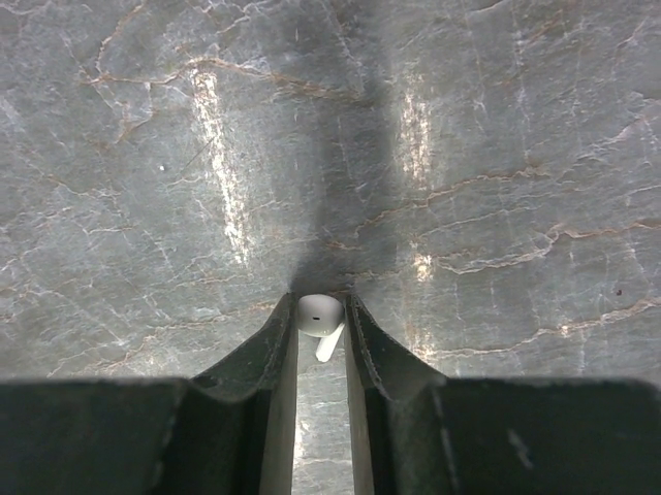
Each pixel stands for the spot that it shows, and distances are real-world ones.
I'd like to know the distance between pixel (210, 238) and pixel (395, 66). 84 millimetres
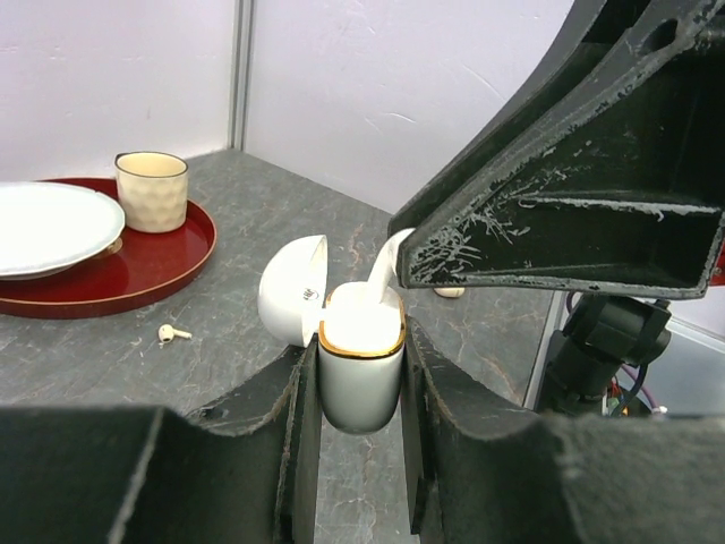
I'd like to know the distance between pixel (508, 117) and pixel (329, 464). 336 millimetres
